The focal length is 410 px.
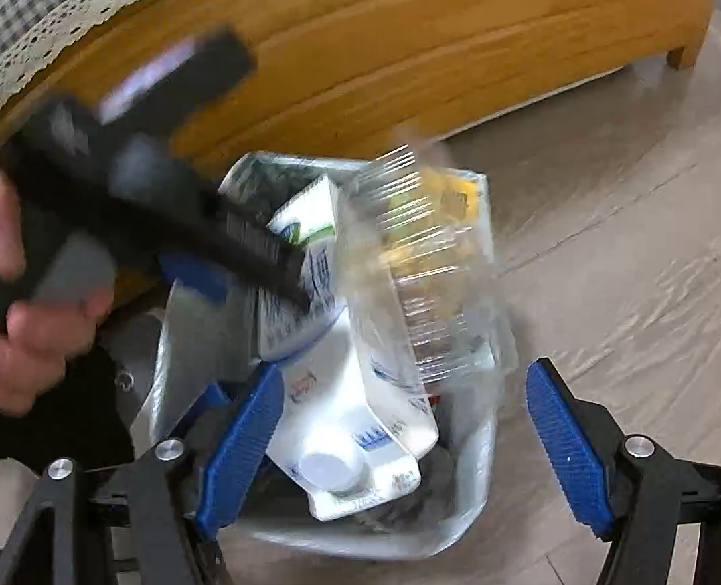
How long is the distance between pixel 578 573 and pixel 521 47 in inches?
22.92

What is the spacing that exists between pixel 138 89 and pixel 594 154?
1.773ft

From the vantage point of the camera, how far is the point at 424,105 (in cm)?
42.9

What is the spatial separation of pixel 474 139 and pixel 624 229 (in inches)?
9.42

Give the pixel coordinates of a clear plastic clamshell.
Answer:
(422,277)

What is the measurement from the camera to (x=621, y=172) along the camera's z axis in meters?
0.450

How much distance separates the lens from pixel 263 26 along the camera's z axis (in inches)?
10.95

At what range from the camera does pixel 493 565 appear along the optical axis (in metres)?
0.323

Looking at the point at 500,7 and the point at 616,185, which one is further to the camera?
the point at 616,185

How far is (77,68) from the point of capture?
9.08 inches

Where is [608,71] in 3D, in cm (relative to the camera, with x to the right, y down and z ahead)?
(37.8, -34.0, 48.6)

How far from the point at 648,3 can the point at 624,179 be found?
0.929 feet

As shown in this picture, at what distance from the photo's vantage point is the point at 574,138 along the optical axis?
0.491 metres

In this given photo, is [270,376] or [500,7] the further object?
[500,7]

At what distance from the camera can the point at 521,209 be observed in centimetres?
46.3

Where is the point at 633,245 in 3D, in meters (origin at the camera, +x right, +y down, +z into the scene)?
(0.321, -0.051, 0.409)

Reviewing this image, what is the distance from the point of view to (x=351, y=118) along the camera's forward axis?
40.4cm

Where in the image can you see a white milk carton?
(355, 438)

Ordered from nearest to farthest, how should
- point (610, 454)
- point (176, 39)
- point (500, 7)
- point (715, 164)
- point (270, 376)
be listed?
point (610, 454), point (270, 376), point (176, 39), point (500, 7), point (715, 164)
